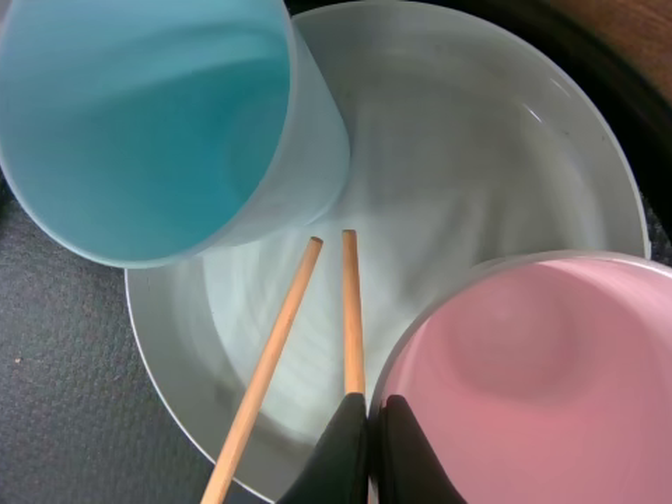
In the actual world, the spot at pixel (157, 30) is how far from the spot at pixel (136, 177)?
They're about 41 mm apart.
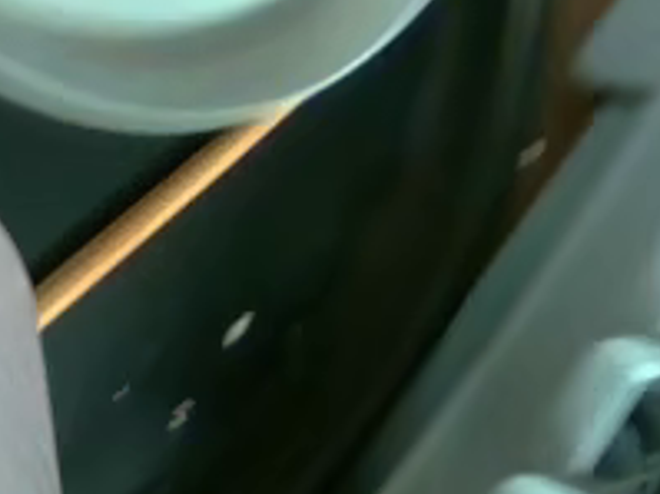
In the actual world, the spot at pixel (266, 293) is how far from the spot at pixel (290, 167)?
They're about 31 mm apart.
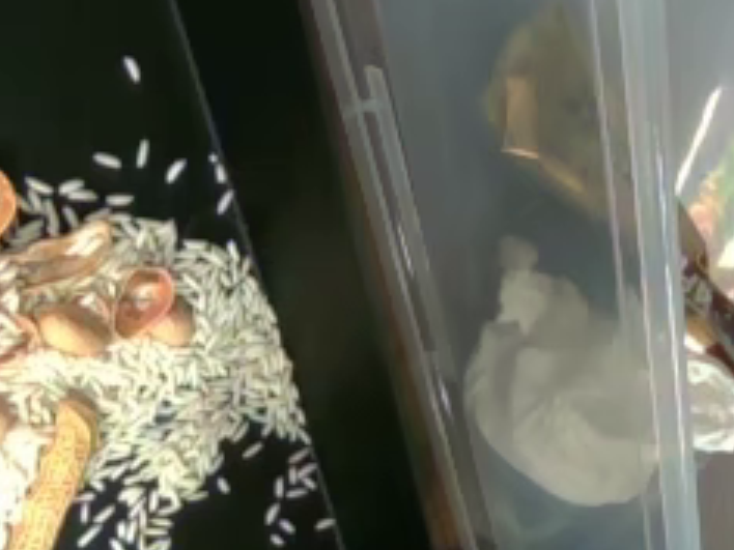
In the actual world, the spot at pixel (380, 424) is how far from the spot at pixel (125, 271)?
They're about 99 mm apart.
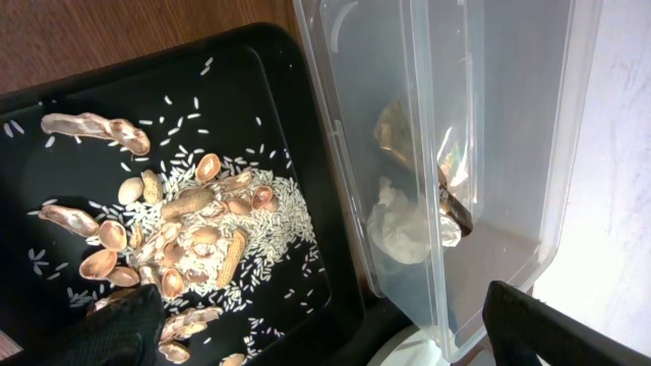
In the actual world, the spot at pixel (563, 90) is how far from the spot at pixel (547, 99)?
They're about 14 mm apart.
